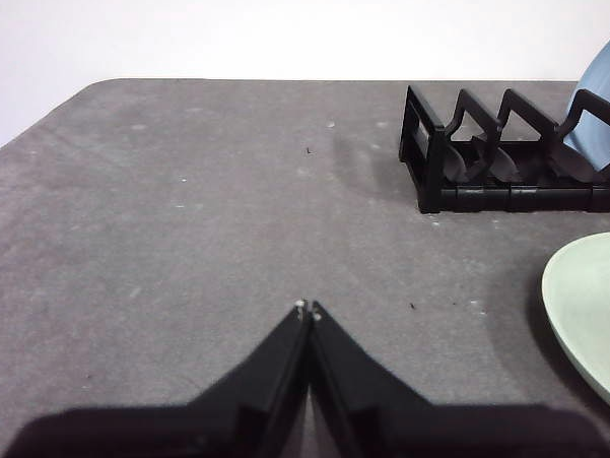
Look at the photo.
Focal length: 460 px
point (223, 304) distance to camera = 30.4 cm.
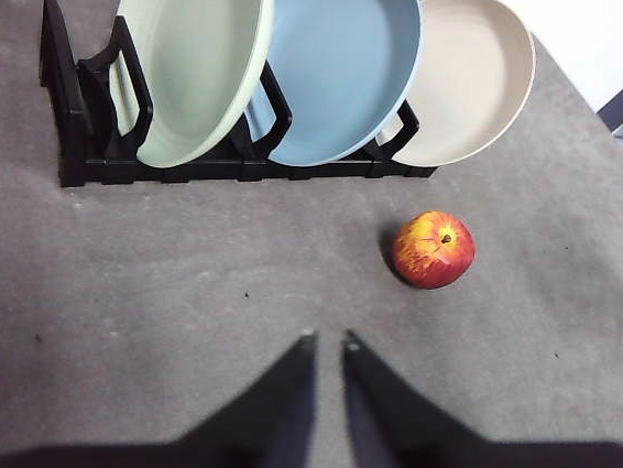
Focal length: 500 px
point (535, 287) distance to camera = 57.5 cm.
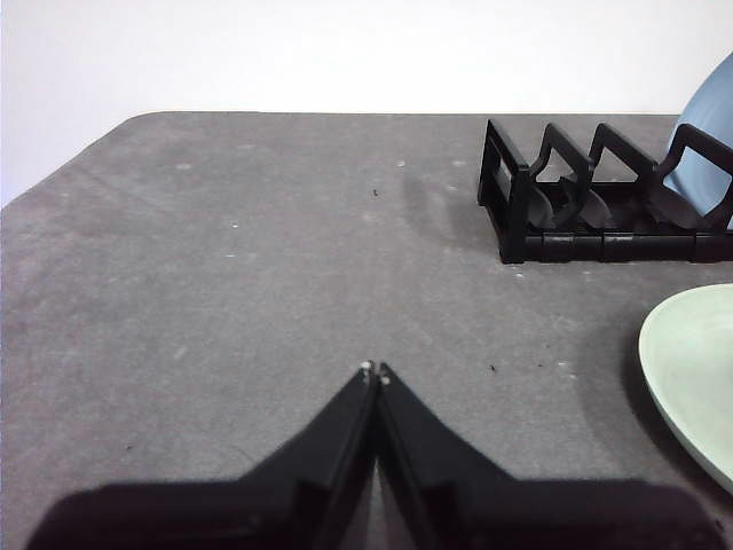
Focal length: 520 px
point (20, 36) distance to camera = 69.0 cm.
